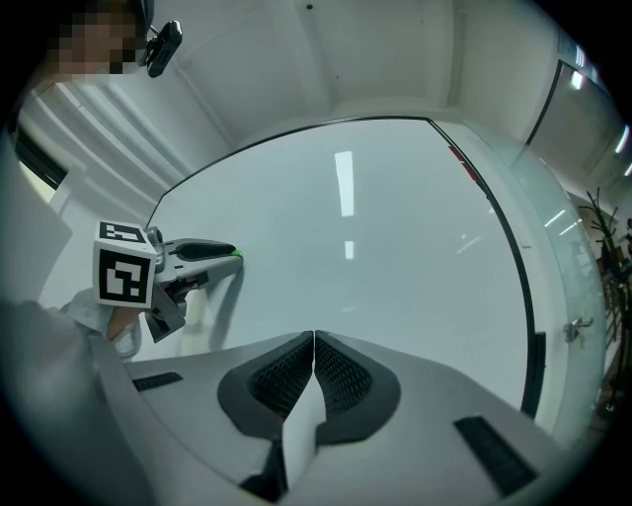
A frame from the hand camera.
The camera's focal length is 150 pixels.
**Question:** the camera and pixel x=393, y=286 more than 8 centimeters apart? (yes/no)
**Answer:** yes

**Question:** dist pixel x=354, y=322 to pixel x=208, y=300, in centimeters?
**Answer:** ~24.2 centimeters

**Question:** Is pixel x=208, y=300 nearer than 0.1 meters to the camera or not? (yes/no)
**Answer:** no

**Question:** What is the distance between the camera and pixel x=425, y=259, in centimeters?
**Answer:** ~16.8 centimeters

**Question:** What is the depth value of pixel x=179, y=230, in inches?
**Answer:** ~13.7 inches

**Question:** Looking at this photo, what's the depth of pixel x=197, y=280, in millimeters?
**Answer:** ~157 millimeters

